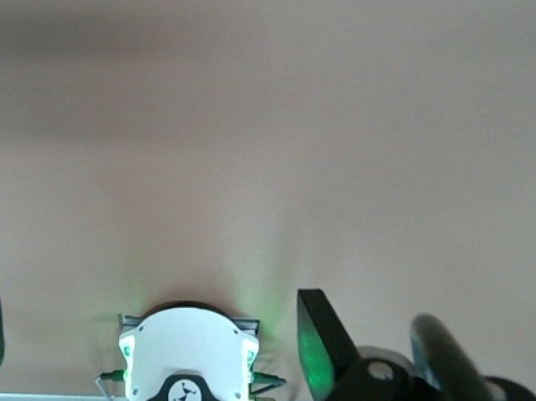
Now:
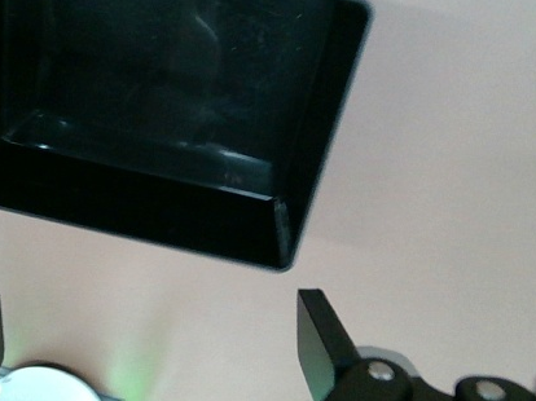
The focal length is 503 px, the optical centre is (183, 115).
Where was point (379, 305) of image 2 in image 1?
[527, 159]
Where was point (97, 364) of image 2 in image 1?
[228, 291]
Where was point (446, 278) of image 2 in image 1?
out of view
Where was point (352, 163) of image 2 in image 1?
[488, 8]
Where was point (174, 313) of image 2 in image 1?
[303, 221]
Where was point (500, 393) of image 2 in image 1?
on the gripper
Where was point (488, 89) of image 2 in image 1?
out of view
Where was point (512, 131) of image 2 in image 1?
out of view
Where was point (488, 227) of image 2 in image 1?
out of view
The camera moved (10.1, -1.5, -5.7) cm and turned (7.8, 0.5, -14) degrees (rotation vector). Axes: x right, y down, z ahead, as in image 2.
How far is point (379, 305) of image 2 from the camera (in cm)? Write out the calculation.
Match in image 1: (527, 159)
Lens distortion: small
With the camera's turn undone = (527, 159) rotated by (-7.8, -0.5, 14) degrees = (502, 313)
Shift in x = 502 - 379 = 123 px
Pixels from centre = 502 - 183 = 319 px
Depth = (focal length * move right - pixels from centre * move ahead) / shift = (503 * 10.1 - 319 * (-5.7)) / 123 = (5080.3 - (-1818.3)) / 123 = 6898.6 / 123 = 56.1 cm
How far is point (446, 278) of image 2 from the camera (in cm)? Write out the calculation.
Match in image 1: out of view, so can't triangulate
Estimated depth ≈ 52.8 cm
